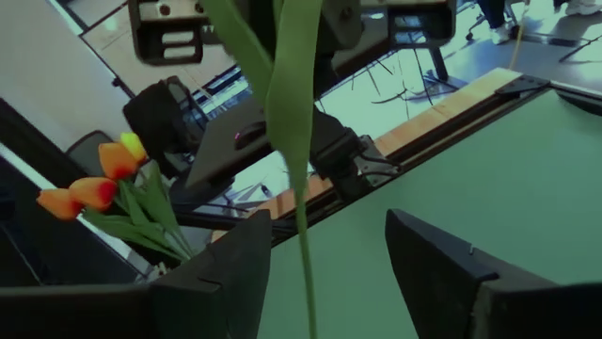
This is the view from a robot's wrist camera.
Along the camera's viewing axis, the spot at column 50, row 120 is 295 cm out.
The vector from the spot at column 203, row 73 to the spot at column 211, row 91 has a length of 19 cm.
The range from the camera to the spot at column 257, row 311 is 8 cm.
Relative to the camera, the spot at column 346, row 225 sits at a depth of 53 cm.
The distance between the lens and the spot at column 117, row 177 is 35 cm.
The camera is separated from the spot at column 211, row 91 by 302 cm.
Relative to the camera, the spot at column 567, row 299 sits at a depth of 4 cm.
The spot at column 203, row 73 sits 295 cm from the camera.
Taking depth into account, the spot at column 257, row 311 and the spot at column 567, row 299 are 7 cm apart.
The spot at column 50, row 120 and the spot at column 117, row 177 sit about 349 cm from each other.
